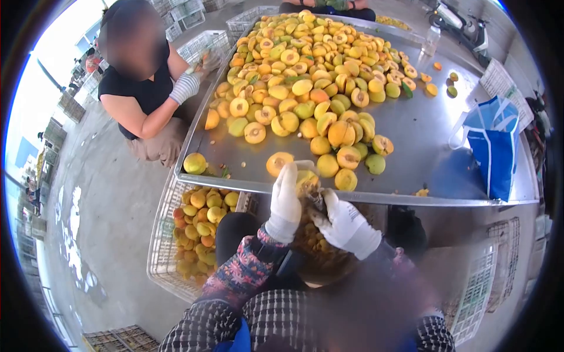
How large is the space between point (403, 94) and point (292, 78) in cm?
41.5

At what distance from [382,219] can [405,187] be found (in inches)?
5.92

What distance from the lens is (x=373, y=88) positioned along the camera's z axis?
1.651 feet

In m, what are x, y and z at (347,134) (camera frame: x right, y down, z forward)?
(0.161, -0.095, 0.411)

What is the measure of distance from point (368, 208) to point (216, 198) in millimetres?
601

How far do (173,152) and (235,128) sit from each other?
331mm

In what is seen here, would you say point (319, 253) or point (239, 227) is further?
point (319, 253)

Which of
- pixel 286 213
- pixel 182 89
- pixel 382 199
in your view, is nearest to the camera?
pixel 286 213

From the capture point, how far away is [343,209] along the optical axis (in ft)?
0.956

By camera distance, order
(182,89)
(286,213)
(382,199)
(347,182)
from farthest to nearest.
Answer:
(182,89) > (347,182) > (382,199) > (286,213)

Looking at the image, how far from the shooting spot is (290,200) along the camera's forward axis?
0.281 m

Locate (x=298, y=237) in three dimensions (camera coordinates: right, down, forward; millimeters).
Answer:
(58, 216, 577)

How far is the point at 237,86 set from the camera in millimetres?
510

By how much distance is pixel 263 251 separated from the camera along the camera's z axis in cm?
29.6

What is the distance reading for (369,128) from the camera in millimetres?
426

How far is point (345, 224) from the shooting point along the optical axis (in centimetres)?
28.0

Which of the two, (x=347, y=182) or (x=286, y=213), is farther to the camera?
(x=347, y=182)

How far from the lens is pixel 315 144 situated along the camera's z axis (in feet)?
1.492

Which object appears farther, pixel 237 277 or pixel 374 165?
pixel 374 165

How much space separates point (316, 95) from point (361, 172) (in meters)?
0.257

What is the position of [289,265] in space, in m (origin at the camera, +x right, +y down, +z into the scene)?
(0.015, 0.171, 0.303)

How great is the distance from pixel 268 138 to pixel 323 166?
7.34 inches

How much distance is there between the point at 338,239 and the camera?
280 millimetres
